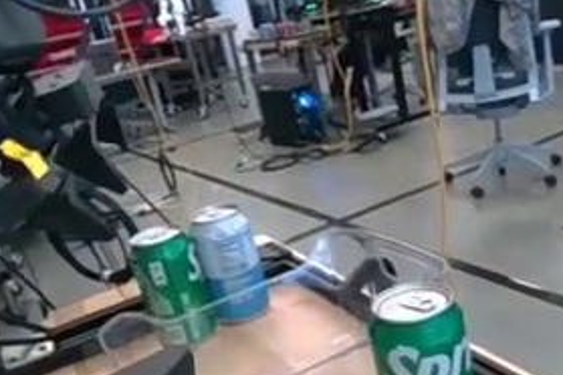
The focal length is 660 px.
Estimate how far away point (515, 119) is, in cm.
493.1
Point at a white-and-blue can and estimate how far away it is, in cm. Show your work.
Pixel: (218, 224)
Endpoints: (213, 207), (248, 318)
Size in pixels = √((248 − 213)² + (318 − 207)²) = 116 px
Real size ≈ 12.9 cm
Distance from the camera = focal length × real size ÷ size in pixels = 660 × 12.9 ÷ 116 = 73.4 cm
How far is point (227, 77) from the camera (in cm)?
548.4
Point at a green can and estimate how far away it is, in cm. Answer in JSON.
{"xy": [416, 327], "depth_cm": 41.5}
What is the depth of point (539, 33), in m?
3.338
